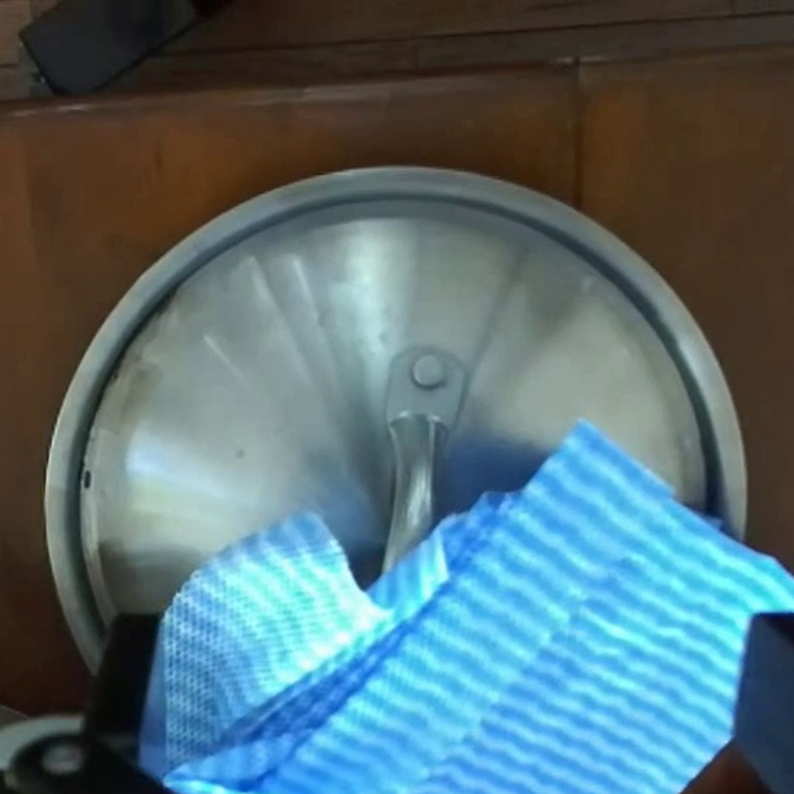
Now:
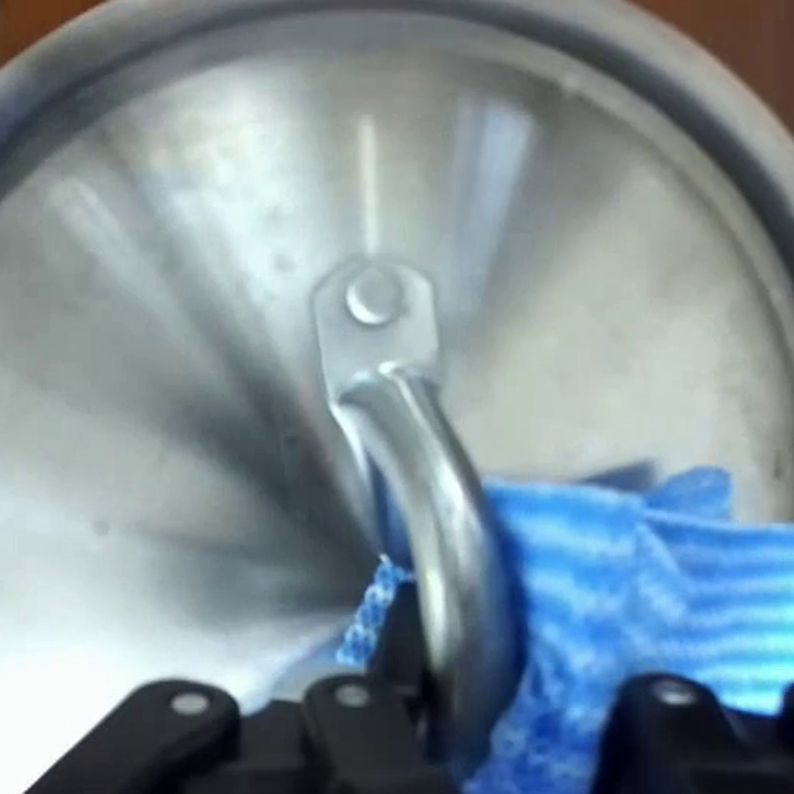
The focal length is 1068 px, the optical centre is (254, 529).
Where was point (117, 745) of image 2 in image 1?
on the gripper
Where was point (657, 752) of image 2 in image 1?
on the gripper
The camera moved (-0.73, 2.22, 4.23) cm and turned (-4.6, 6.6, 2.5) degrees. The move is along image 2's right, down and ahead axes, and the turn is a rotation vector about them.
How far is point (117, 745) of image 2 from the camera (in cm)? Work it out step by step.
In image 1: it moves with the camera, so can't triangulate
Estimated depth ≈ 11.5 cm
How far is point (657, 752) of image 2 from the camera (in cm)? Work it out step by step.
In image 1: it moves with the camera, so can't triangulate
Estimated depth ≈ 11.6 cm
